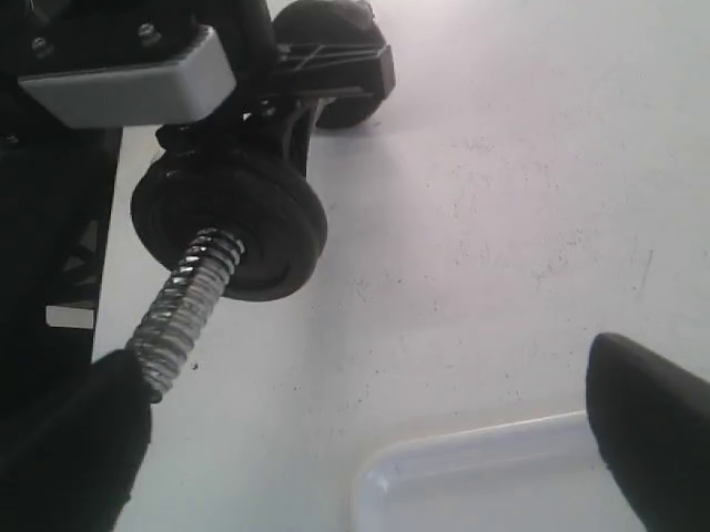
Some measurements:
What is the distance between the camera and point (x=546, y=143) in cm? Reply in plain English. Seen from the camera, point (x=546, y=143) lies at a depth of 41.1 cm.
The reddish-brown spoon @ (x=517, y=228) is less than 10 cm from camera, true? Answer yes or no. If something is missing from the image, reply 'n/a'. n/a
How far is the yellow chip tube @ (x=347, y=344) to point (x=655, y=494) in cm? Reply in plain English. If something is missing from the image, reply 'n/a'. n/a
quick q: the tray @ (x=477, y=487) under 50 cm from the cam? Answer yes or no. If something is missing from the image, reply 'n/a'. yes
Given 10 cm, is point (x=401, y=468) nearer the camera than that? Answer yes or no. no
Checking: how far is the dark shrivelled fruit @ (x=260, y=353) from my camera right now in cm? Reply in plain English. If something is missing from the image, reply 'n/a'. n/a
